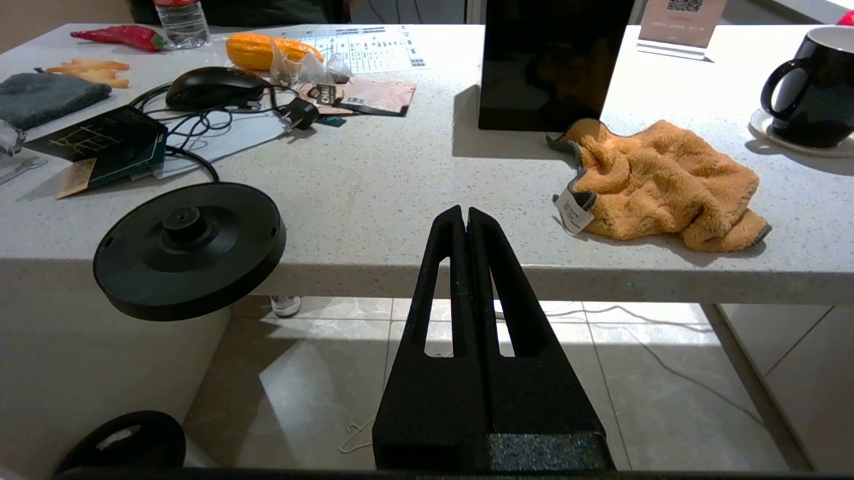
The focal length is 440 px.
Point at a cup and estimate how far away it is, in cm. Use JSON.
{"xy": [810, 94], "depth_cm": 43.2}
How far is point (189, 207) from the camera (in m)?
0.347
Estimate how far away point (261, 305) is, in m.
1.399
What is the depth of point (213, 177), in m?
0.425
